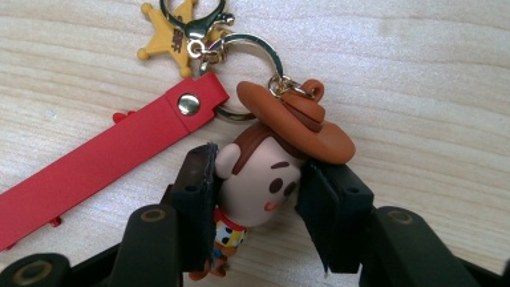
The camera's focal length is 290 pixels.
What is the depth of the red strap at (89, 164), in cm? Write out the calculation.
True span ≈ 1.6 cm
Edges: (79, 148), (103, 186)
Apparent span = √((103 - 79)² + (186 - 148)²) = 45 px
Distance from the camera = focal length × true span / apparent span = 290 × 1.6 / 45 = 10.3 cm
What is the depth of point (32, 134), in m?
0.108
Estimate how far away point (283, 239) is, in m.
0.112
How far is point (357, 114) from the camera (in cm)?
10.7
